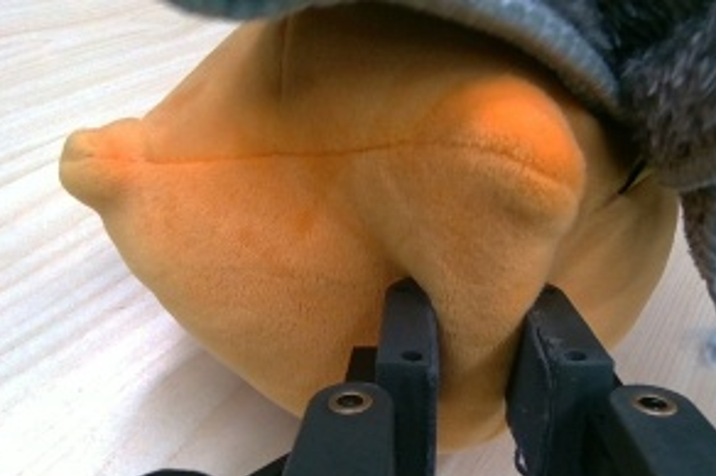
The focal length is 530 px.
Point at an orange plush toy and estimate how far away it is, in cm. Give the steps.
Position in the image: (322, 231)
Edges: (226, 364), (514, 58)
Apparent size = sqrt((514 - 226)^2 + (364 - 58)^2) = 420 px
True size ≈ 7.9 cm
Depth = focal length * true size / apparent size = 530 * 7.9 / 420 = 10.0 cm
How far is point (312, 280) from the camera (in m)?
0.097
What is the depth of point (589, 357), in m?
0.076
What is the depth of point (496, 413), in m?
0.101
